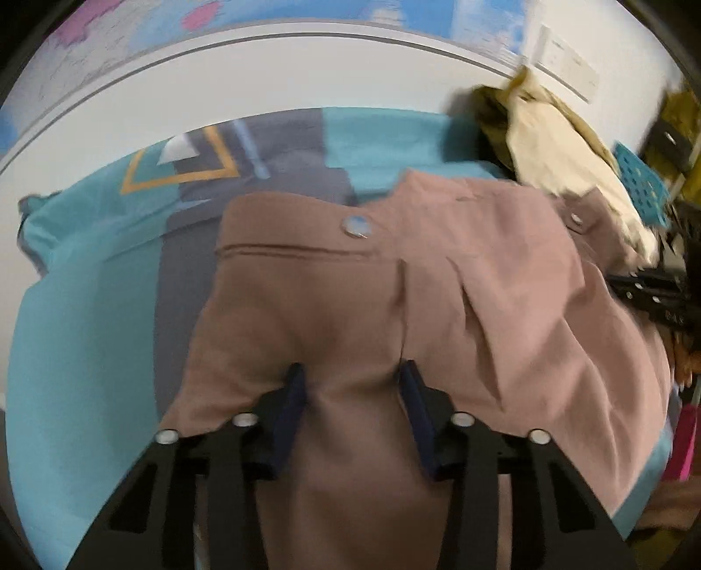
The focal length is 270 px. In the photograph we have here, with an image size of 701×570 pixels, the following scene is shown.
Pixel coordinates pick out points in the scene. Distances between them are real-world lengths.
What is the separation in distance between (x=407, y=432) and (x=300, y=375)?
49 millimetres

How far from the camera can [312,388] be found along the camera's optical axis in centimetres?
10.7

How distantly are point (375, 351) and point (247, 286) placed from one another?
64 mm

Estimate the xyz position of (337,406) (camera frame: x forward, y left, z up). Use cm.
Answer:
(10.3, 0.5, -4.2)

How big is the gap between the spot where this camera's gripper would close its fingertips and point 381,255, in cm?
6.0

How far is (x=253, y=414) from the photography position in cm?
7.7

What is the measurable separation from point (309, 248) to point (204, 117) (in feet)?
0.72

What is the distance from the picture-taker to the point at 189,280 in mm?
157

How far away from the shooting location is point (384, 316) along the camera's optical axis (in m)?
0.12

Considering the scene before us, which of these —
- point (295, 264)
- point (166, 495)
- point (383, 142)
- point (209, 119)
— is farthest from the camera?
point (383, 142)

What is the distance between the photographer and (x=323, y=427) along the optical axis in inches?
3.89

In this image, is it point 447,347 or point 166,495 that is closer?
point 166,495

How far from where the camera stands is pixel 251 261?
0.391 ft

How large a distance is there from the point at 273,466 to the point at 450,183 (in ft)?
0.64

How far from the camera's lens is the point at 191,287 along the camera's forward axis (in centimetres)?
15.4

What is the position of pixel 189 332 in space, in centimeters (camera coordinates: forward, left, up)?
(13.8, 9.5, -1.7)

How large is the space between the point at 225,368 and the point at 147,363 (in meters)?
0.07

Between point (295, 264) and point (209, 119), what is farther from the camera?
point (209, 119)

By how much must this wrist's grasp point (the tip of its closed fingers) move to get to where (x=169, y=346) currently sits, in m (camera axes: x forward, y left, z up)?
(0.001, 0.106, 0.009)

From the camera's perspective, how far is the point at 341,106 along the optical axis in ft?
0.80

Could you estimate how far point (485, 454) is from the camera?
57mm

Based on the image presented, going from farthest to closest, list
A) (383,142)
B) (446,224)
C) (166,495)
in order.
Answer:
(383,142), (446,224), (166,495)

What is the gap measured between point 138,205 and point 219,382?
9.95 inches

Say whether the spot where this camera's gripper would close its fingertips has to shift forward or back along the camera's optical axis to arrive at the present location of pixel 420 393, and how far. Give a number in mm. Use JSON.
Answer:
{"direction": "back", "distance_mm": 40}

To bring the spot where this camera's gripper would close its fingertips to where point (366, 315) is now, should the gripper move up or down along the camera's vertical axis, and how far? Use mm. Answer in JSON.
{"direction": "up", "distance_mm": 29}

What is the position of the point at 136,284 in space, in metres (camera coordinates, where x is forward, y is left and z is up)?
(0.151, 0.157, 0.013)

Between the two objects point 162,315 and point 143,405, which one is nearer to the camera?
point 143,405
